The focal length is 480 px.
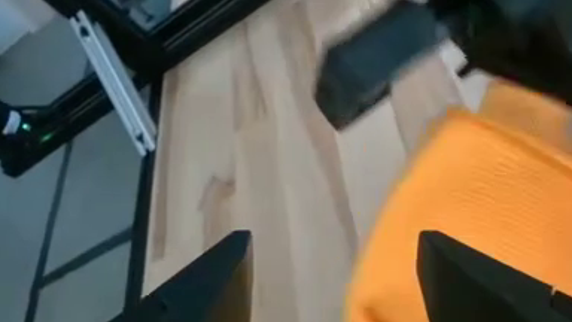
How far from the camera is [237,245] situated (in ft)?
0.31

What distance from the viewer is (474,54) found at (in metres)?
0.18

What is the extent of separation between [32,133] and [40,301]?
1.73 metres

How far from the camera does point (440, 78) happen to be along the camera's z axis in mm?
311

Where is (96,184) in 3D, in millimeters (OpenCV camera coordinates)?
(-893, 109, 2303)

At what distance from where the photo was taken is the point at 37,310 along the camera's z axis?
2051 mm

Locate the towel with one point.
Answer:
[542, 224]

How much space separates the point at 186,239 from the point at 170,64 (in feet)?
0.78

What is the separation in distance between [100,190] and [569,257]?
228.3 centimetres

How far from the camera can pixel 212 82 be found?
479 mm

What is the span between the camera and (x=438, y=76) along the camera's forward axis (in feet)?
1.02

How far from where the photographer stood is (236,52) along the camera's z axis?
480 mm

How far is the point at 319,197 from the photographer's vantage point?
1.052 ft

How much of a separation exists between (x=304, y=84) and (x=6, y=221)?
283.7cm

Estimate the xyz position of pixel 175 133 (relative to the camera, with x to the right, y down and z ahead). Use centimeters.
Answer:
(-10.7, -2.7, 47.4)

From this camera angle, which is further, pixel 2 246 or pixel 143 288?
pixel 2 246

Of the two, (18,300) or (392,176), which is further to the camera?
(18,300)

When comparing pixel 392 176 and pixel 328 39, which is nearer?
pixel 392 176
